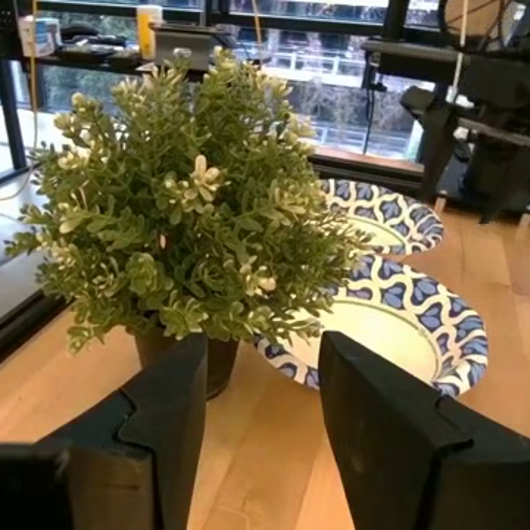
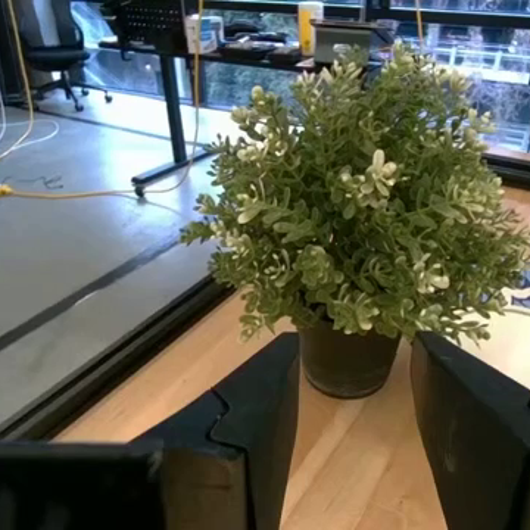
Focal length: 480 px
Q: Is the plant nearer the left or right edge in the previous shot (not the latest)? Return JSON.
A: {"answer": "left"}
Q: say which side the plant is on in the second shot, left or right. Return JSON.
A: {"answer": "right"}
